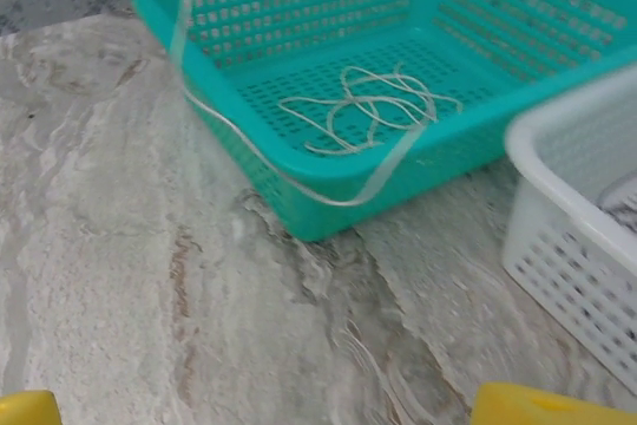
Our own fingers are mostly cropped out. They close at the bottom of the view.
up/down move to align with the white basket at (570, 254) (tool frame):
0.043 metres down
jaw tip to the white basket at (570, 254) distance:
0.226 metres
